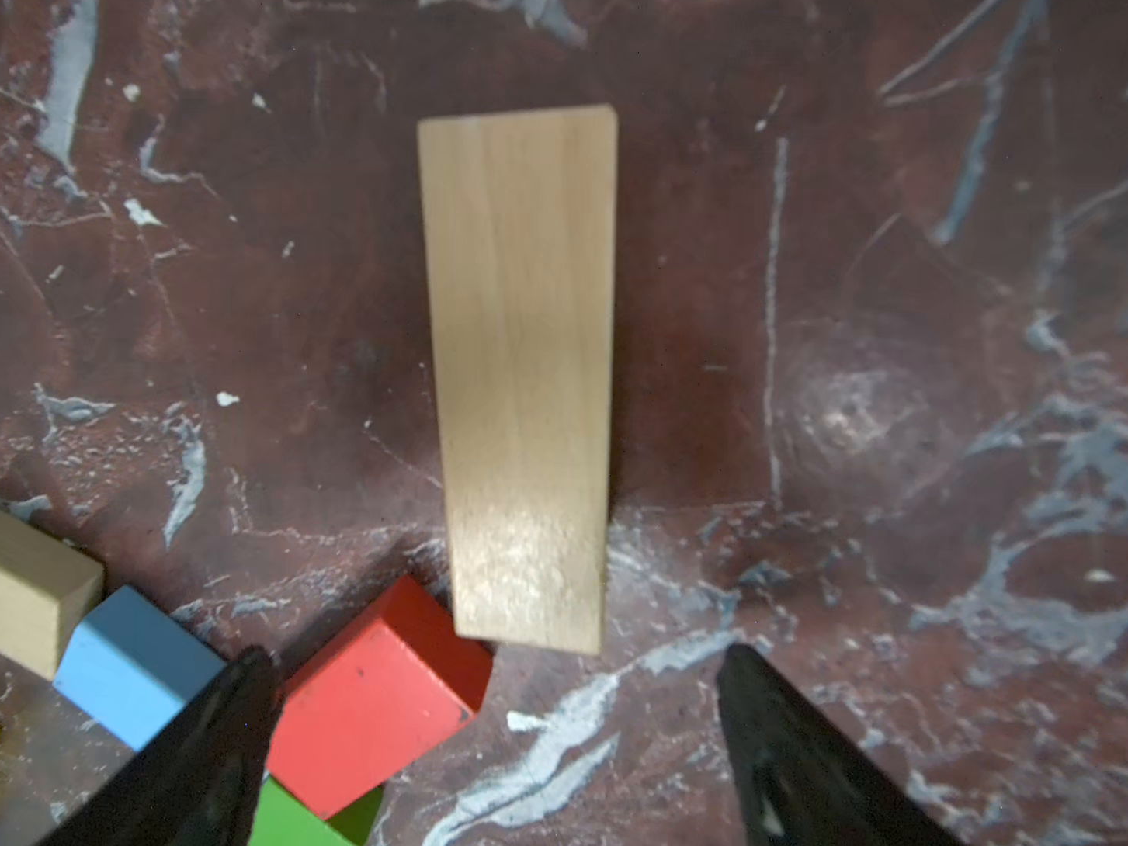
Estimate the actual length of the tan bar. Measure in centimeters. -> Approx. 8.9 centimeters
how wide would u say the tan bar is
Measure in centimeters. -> Approx. 3.0 centimeters
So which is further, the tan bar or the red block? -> The red block
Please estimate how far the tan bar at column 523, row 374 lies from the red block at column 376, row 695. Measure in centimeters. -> Approx. 7.9 centimeters
